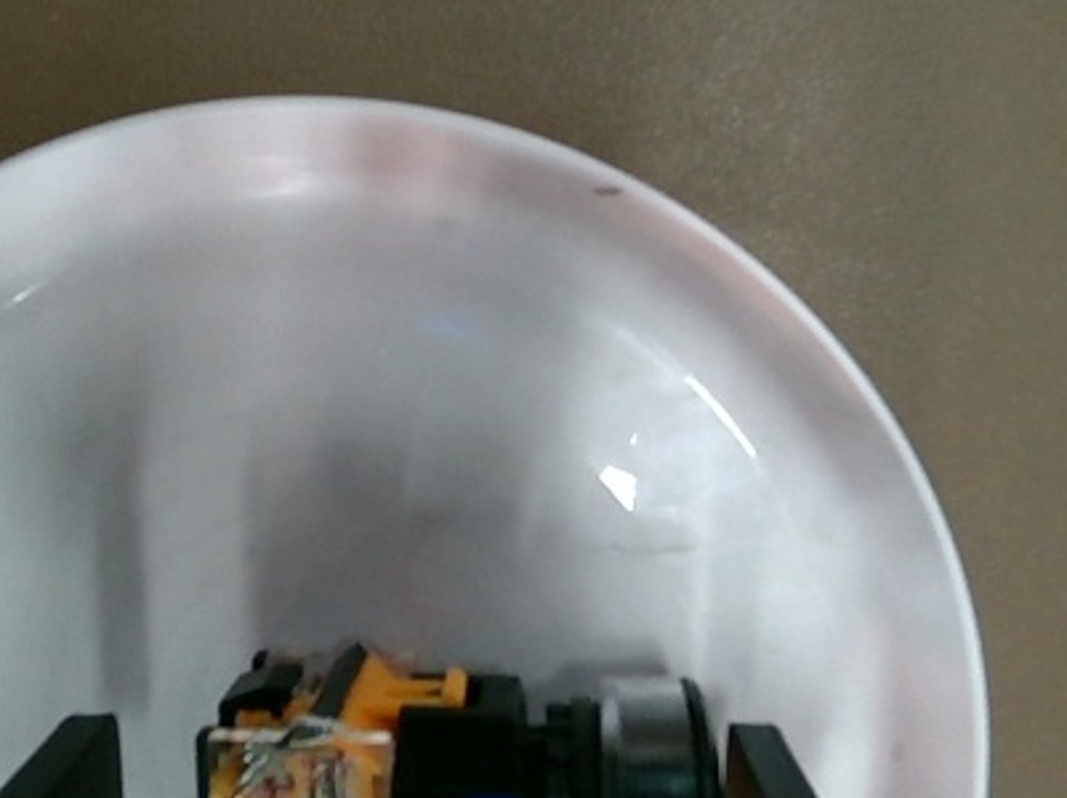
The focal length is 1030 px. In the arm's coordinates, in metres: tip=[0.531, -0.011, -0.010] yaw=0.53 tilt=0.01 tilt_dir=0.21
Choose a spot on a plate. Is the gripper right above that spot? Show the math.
Plate: pixel (208, 384)
Spot straight below the gripper: (433, 749)
Error right in the image ≈ -0.031 m
Error up in the image ≈ 0.060 m
Image right, in the arm's axes = (cos(yaw), sin(yaw)) = (cos(0.53), sin(0.53)) = (0.863, 0.506)
Image up, in the arm's axes = (-sin(yaw), cos(yaw)) = (-0.506, 0.863)
Move = error right × image right + error up × image up = -0.031 × (0.863, 0.506) + 0.060 × (-0.506, 0.863) = (-0.057, 0.036) m
New position = tip + move = (0.531, -0.011) + (-0.057, 0.036) = (0.474, 0.025) m
Length of the move = √((-0.057)² + 0.036²) = 0.067 m
Lined up (within 0.02 m)? 0.067 ≥ 0.02, so no
